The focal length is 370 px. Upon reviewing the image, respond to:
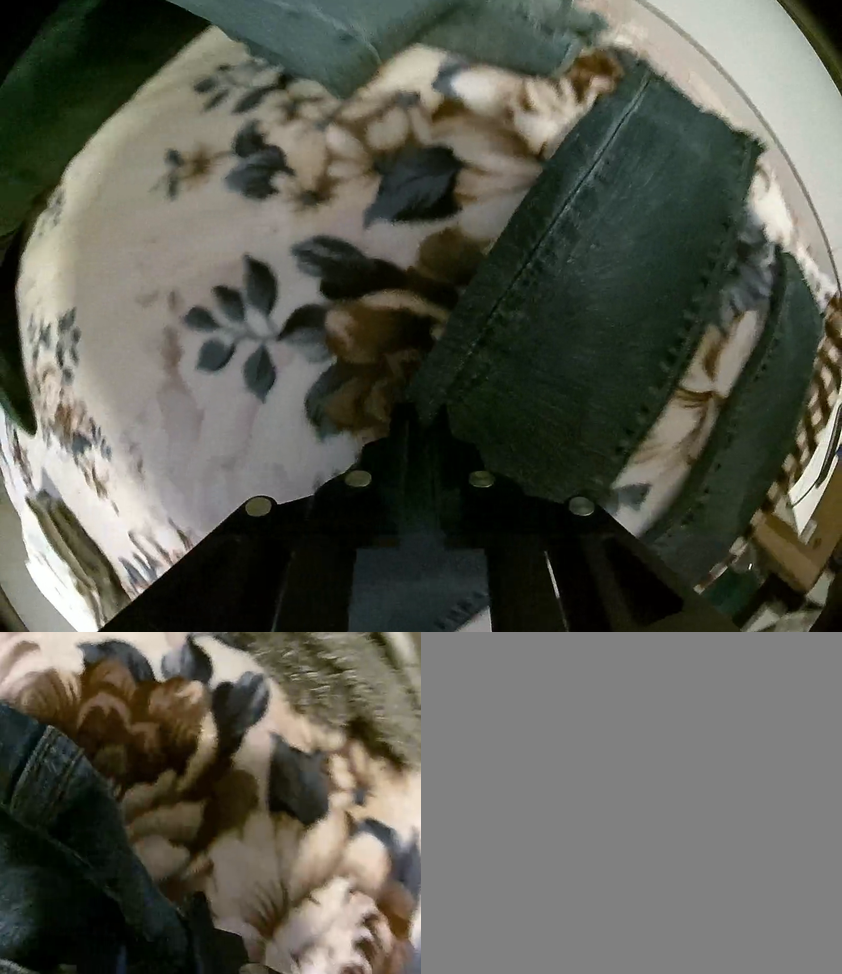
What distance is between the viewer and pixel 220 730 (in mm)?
231

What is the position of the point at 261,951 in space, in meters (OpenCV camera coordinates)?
(0.036, 0.098, 0.232)

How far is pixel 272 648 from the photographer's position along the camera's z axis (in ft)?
0.682

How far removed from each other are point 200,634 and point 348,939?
24.4 cm

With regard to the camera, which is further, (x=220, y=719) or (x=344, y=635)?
(x=220, y=719)

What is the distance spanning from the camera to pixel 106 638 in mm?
210

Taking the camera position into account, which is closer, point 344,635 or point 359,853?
point 344,635

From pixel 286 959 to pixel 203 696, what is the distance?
18.5 centimetres

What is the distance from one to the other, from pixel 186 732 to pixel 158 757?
0.078ft

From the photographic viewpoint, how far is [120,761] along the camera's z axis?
0.209 meters

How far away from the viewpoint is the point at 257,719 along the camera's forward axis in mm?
240

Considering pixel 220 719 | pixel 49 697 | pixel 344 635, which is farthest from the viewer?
pixel 220 719

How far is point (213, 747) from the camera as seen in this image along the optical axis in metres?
0.229

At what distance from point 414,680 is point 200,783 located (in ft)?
0.488

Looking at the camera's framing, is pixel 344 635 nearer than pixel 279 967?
Yes

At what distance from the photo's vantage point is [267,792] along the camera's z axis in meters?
0.241

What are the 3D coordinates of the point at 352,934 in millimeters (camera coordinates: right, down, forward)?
(111, 99, 258)

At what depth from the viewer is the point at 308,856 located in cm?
24.9

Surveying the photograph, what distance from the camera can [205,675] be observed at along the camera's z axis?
229 mm

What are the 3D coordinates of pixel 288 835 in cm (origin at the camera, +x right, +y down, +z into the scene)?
(5.3, 2.2, 24.4)

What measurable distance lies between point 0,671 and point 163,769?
0.389 ft

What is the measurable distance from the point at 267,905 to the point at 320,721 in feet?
0.439

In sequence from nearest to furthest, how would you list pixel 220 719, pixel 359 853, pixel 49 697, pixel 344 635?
1. pixel 344 635
2. pixel 49 697
3. pixel 220 719
4. pixel 359 853
